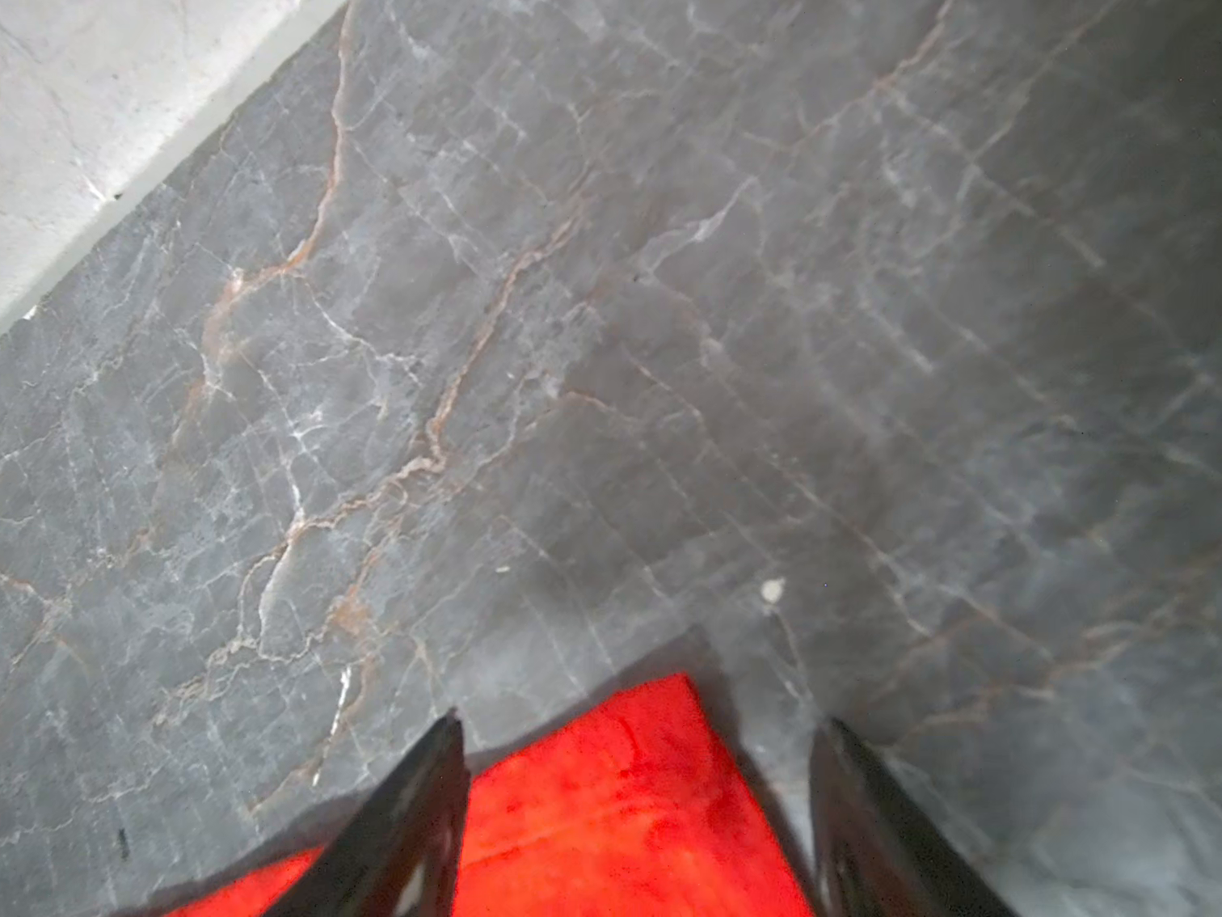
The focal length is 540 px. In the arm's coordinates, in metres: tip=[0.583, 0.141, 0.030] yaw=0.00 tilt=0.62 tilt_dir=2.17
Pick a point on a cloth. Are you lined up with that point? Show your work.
Cloth: at (617, 821)
Spot straight below the gripper: (660, 710)
Error right in the picture ≈ -0.009 m
Error up in the picture ≈ -0.022 m
Picture right, in the arm's axes = (cos(yaw), sin(yaw)) = (cos(0.00), sin(0.00)) = (1.000, 0.000)
Picture up, in the arm's axes = (-sin(yaw), cos(yaw)) = (0.000, 1.000)
Move = error right × picture right + error up × picture up = -0.009 × (1.000, 0.000) + (-0.022) × (0.000, 1.000) = (-0.009, -0.022) m
New position = tip + move = (0.583, 0.141) + (-0.009, -0.022) = (0.574, 0.119) m
Length of the move = √((-0.009)² + (-0.022)²) = 0.024 m
Lined up (within 0.02 m)? 0.024 ≥ 0.02, so no
